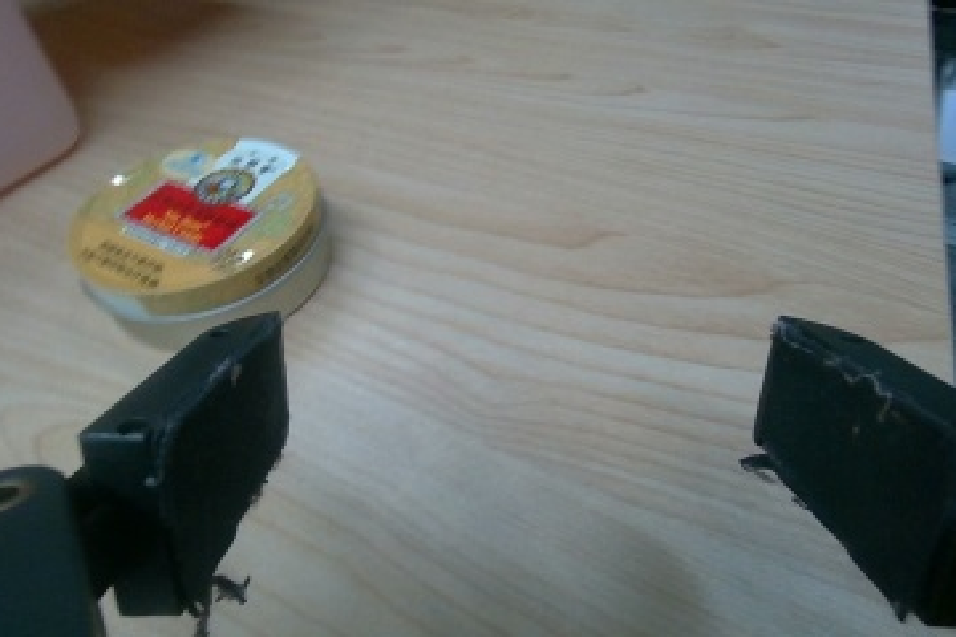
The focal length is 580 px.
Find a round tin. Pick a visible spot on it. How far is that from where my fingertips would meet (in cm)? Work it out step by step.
Where the fingertips would meet: pixel (509, 351), depth ~ 11.2 cm
Round tin: pixel (200, 232), depth ~ 15.6 cm
Forward = object depth - fingertip depth = 15.6 - 11.2 = 4.4 cm
Right of the fingertips ~ -8.0 cm
Down from the fingertips ~ -3.0 cm
Total distance = sqrt(forward**2 + right**2 + down**2) = sqrt(4.4**2 + (-8.0)**2 + (-3.0)**2) = 9.6 cm
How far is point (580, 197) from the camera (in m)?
0.197
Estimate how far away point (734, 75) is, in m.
0.249
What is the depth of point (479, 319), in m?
0.162
